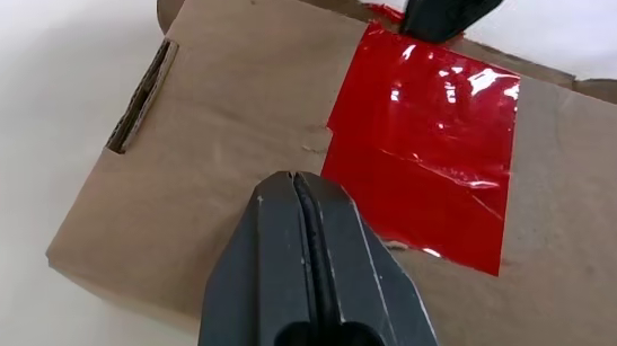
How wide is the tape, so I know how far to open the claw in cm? 4.6 centimeters
